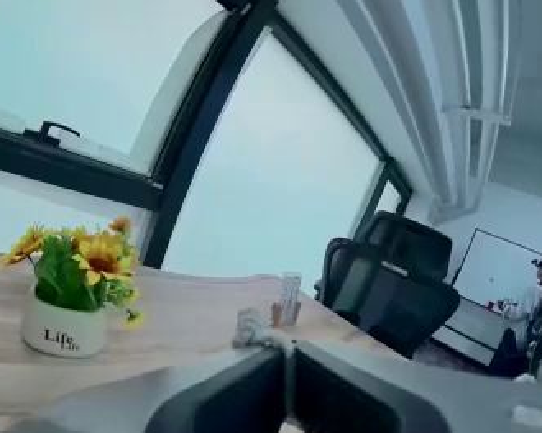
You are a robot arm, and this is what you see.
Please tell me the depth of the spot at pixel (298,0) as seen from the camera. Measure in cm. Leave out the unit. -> 75.9
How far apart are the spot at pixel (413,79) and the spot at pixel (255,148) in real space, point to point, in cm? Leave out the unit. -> 104.1
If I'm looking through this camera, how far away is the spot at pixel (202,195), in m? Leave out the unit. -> 1.030
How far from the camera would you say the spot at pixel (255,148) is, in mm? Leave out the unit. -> 1130
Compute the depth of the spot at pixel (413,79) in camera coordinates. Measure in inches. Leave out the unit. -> 48.3
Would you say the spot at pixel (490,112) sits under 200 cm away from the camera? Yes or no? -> Yes.
